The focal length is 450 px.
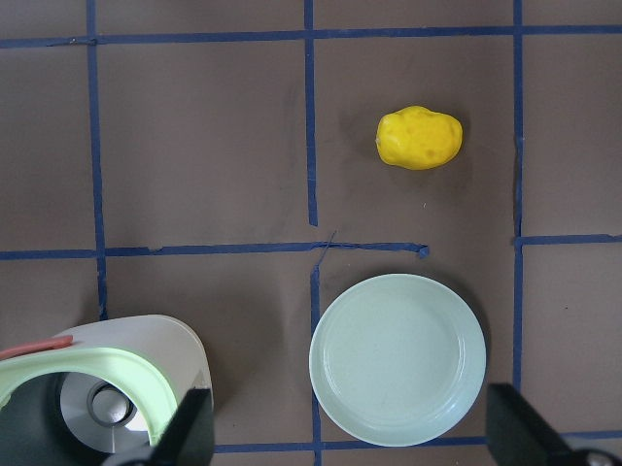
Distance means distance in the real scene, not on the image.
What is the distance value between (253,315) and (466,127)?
1.073 feet

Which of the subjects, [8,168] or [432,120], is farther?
[8,168]

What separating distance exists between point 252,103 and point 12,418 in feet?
1.323

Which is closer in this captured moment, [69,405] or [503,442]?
[503,442]

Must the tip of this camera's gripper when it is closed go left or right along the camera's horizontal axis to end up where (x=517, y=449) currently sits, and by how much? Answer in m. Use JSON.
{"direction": "right", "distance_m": 0.045}

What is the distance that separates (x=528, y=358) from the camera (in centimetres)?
53.2

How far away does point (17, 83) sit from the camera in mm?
503

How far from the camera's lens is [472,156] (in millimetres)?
516

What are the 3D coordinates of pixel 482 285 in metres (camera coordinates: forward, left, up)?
(0.525, -0.194, -0.066)

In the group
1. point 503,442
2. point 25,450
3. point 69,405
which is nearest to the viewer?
point 503,442

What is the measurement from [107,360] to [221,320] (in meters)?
0.176

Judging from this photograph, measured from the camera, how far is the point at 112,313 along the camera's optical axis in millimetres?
522

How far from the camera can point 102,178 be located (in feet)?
1.679

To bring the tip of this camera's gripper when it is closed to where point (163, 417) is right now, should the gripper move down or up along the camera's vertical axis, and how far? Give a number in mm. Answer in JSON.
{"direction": "down", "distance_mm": 90}

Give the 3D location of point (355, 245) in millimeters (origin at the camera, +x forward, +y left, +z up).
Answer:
(521, -44, -18)

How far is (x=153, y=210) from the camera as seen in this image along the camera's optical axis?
51.5 cm

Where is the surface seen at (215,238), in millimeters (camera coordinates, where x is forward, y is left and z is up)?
(518, 117, -10)

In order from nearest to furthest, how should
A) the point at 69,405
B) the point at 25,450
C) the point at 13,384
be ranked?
1. the point at 13,384
2. the point at 25,450
3. the point at 69,405

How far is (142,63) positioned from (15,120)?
0.521 feet

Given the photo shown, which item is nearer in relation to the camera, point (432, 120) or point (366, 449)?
point (432, 120)

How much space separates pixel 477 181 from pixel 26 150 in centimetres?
51.6

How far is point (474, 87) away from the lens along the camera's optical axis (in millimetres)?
511

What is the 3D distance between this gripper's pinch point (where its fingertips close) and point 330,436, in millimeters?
418

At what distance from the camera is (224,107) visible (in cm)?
50.9

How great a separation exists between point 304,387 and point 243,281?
0.479ft

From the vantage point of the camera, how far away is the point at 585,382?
0.534m

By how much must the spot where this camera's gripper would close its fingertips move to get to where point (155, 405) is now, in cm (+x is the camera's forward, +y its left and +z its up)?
(19.6, 13.8, -7.9)
